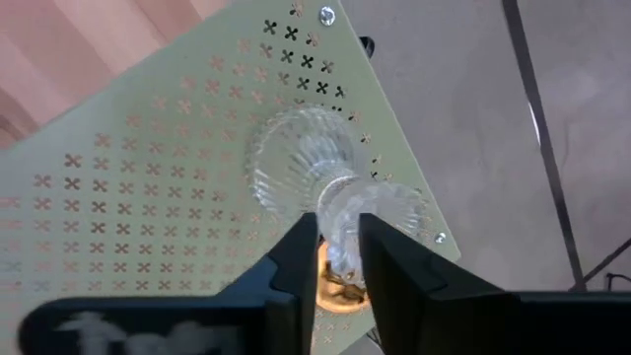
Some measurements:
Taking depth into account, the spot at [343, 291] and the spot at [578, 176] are 2.25 meters apart.
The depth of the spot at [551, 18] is 1.47 meters.
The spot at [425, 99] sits 1.38 meters from the camera.
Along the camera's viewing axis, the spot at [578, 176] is 1.86 meters out.
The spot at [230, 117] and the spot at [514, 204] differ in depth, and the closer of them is the spot at [230, 117].
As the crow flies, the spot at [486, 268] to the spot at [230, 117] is 2.06 meters.
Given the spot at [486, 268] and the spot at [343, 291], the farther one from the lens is the spot at [486, 268].
